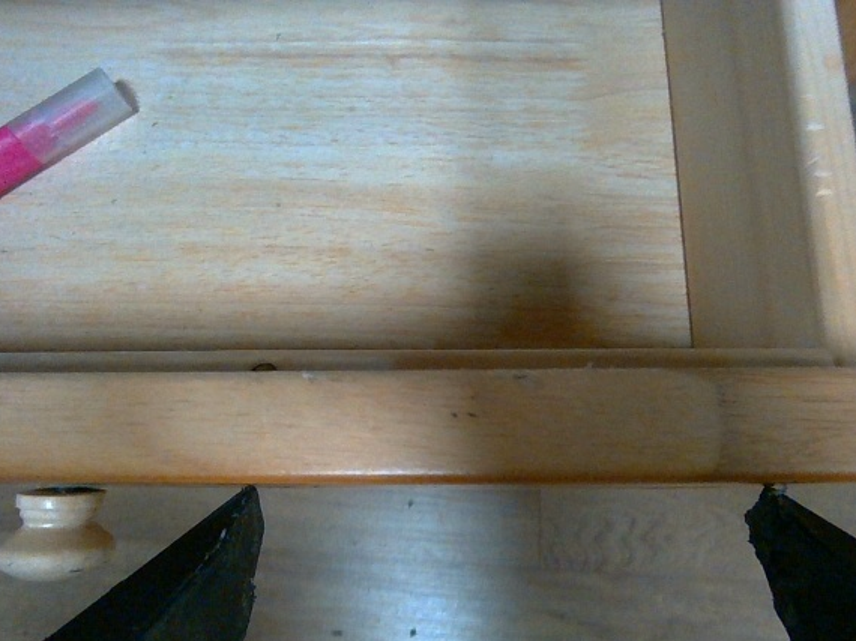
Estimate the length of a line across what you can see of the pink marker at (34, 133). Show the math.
Real span ≈ 1.9 cm
Opposite edges: (23, 115), (54, 164)
Apparent span = √((54 - 23)² + (164 - 115)²) = 58 px
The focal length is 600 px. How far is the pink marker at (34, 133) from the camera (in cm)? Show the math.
Depth = focal length × real span / apparent span = 600 × 1.9 / 58 = 19.7 cm
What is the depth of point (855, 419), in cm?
9.2
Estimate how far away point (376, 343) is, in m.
0.18
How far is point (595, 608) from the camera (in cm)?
43.9
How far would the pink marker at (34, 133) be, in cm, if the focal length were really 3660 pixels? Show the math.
Depth = focal length × real span / apparent span = 3660 × 1.9 / 58 = 119.9 cm
